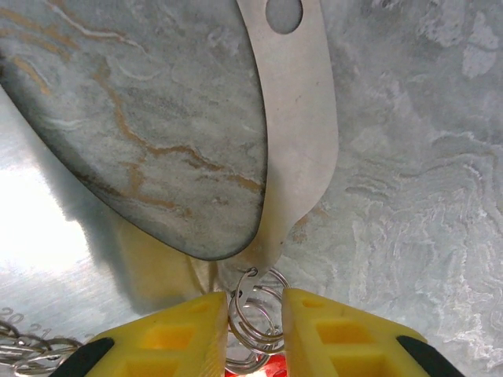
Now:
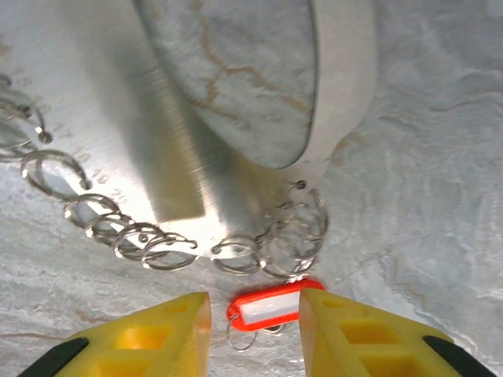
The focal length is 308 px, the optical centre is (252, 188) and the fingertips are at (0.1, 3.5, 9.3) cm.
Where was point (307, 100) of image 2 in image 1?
[260, 177]
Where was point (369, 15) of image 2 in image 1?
[328, 83]
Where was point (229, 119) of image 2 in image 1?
[162, 207]
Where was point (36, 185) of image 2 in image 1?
out of view
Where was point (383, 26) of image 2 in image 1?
[348, 90]
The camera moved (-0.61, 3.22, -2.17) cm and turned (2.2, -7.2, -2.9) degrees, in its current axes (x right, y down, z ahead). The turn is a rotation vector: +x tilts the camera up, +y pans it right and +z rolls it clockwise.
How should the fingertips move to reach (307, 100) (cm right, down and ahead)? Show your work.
Same point in image 1: (260, 177)
Lens distortion: small
Without the rotation = (260, 177) rotated by (-2.2, 7.2, 2.9) degrees = (299, 190)
Parallax in y = 190 - 100 = 90 px
Pixels from centre = 190 - 188 = 2 px
Depth = (focal length · move down - pixels from centre · move ahead) / parallax = (308 · 3.22 - 2 · (-2.17)) / 90 = (991.76 - (-4.34)) / 90 = 996.1 / 90 = 11.1 cm
Right of the camera = (x - centre x) · depth / focal length = (307 - 252) · 11.1 / 308 = 2.0 cm
Down from the camera = (y - centre y) · depth / focal length = (100 - 188) · 11.1 / 308 = -3.2 cm
Offset = (right, down, depth) - fingertips = (2.0, -3.2, 11.1) - (0.1, 3.5, 9.3) = (1.9, -6.7, 1.8) cm
Between the fingers? no
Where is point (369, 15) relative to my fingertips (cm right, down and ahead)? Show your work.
Same point in image 1: (328, 83)
Lens distortion: small
Without the rotation = (328, 83) rotated by (-2.2, 7.2, 2.9) degrees = (375, 97)
Parallax in y = 97 - 15 = 82 px
Pixels from centre = 97 - 188 = -91 px
Depth = (focal length · move down - pixels from centre · move ahead) / parallax = (308 · 3.22 - (-91) · (-2.17)) / 82 = (991.76 - 197.47) / 82 = 794.29 / 82 = 9.7 cm
Right of the camera = (x - centre x) · depth / focal length = (369 - 252) · 9.7 / 308 = 3.7 cm
Down from the camera = (y - centre y) · depth / focal length = (15 - 188) · 9.7 / 308 = -5.4 cm
Offset = (right, down, depth) - fingertips = (3.7, -5.4, 9.7) - (0.1, 3.5, 9.3) = (3.6, -8.9, 0.4) cm
Between the fingers? no
